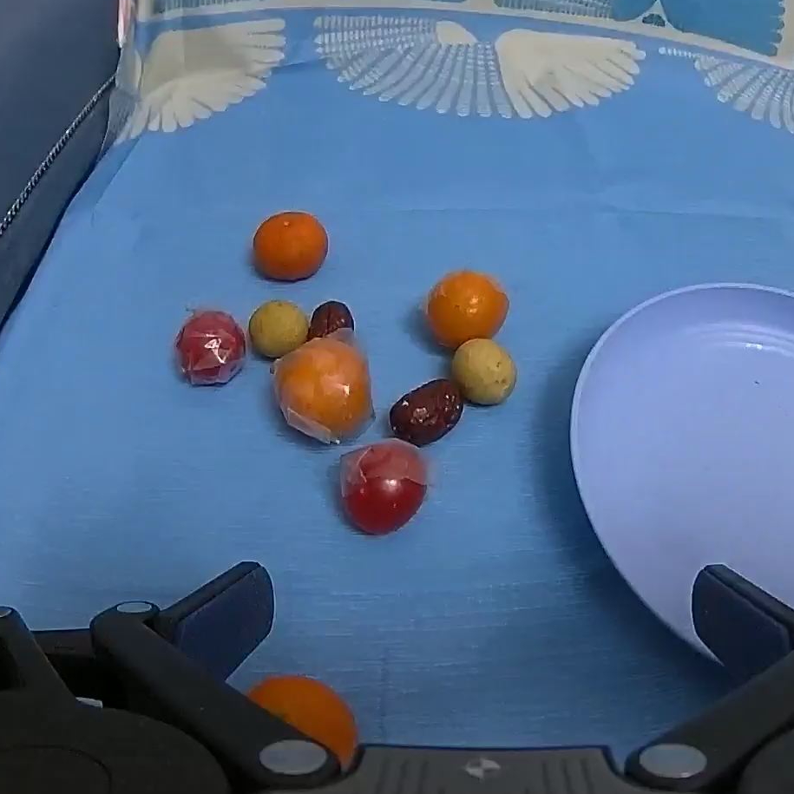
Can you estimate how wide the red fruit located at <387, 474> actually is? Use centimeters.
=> Approximately 3.2 cm.
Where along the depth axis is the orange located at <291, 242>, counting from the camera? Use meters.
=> Maybe 0.296 m.
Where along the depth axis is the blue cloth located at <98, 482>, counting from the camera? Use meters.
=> 0.233 m, roughly.
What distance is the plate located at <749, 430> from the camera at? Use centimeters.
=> About 26.8 cm from the camera.
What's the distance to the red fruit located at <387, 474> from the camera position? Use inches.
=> 8.9 in from the camera.
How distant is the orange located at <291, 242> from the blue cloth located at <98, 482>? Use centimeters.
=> Just about 14.5 cm.
